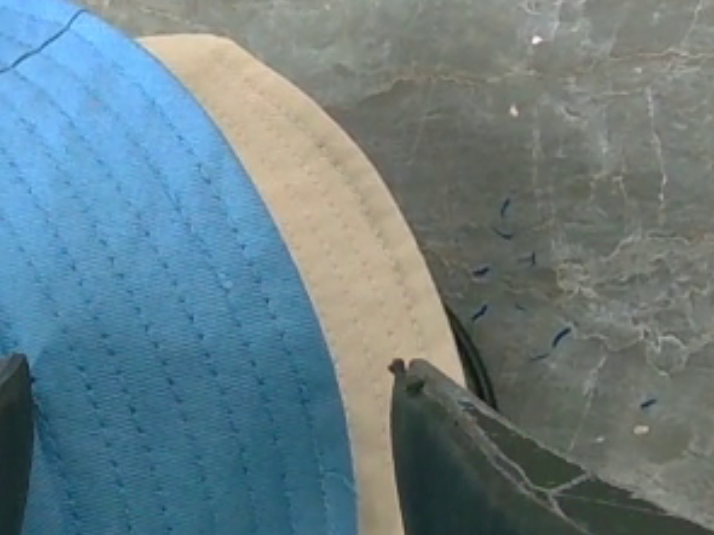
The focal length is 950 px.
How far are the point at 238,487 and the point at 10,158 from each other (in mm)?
69

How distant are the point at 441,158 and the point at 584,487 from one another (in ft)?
0.783

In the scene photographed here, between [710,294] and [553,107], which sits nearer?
[710,294]

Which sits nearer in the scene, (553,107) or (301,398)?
(301,398)

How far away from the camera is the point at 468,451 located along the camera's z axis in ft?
0.356

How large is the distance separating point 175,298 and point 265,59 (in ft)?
0.809

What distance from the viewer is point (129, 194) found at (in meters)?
0.162

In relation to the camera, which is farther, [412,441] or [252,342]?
[252,342]

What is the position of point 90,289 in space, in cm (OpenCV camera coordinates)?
(-4.4, 0.4, 15.3)

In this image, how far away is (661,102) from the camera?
0.292 m

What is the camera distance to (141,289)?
15.6 cm

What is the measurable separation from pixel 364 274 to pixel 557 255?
126 millimetres

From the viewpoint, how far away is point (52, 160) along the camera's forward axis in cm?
16.1

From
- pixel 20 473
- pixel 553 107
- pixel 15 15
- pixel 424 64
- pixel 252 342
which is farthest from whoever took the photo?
pixel 424 64

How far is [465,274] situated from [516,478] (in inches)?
8.53

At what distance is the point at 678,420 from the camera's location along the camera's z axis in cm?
27.0

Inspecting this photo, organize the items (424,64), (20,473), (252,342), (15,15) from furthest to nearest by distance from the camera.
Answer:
(424,64)
(15,15)
(252,342)
(20,473)

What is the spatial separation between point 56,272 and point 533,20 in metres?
0.217

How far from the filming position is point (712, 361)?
269mm

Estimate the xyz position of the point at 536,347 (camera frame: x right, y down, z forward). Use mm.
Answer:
(53, 24, 297)

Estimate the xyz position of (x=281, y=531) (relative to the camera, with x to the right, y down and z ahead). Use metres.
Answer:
(-0.013, 0.044, 0.156)

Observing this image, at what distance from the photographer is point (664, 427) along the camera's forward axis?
271 millimetres

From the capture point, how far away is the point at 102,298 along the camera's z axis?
0.153 metres
